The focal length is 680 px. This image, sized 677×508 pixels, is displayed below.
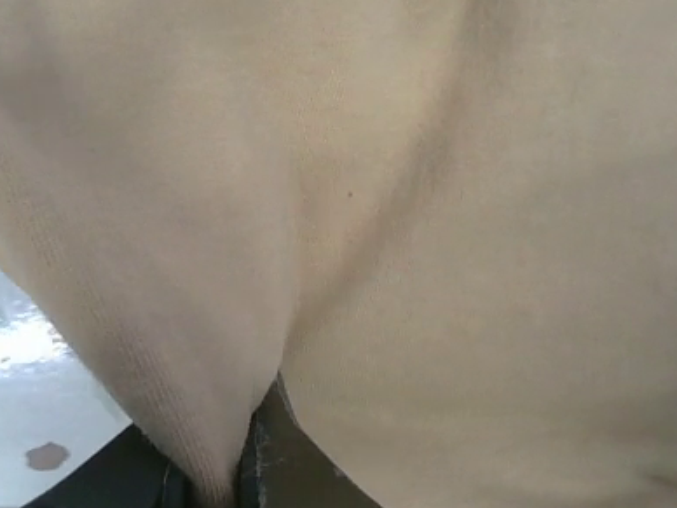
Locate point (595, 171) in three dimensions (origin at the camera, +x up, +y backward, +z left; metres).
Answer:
(0.018, -0.153, -0.055)

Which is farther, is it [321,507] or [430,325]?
[430,325]

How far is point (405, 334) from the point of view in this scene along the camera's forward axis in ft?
0.505

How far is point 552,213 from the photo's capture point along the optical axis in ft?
0.505

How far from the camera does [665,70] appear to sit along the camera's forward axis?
0.150 meters

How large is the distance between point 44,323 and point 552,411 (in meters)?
0.121

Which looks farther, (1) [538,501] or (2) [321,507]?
(1) [538,501]

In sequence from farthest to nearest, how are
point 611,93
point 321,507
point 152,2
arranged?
1. point 611,93
2. point 152,2
3. point 321,507

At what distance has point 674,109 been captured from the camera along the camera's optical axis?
0.152m

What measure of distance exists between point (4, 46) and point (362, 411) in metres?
0.109

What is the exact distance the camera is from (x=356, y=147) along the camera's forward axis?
144 millimetres

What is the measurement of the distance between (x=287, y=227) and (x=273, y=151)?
0.016 meters

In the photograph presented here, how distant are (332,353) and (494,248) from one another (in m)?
0.042

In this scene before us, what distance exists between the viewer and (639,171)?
0.508 ft

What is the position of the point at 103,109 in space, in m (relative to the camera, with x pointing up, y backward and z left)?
(0.029, -0.131, 0.047)

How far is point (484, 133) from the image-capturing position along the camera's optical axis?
14.7 cm

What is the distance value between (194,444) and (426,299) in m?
0.073

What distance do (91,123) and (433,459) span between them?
0.109 meters

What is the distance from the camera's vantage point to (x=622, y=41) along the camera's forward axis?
0.147 meters

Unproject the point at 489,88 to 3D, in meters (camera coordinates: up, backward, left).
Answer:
(0.034, -0.145, -0.031)

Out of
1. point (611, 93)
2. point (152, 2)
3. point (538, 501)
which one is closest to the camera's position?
point (152, 2)

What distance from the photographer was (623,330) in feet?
0.537

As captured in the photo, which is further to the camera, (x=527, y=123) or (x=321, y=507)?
(x=527, y=123)
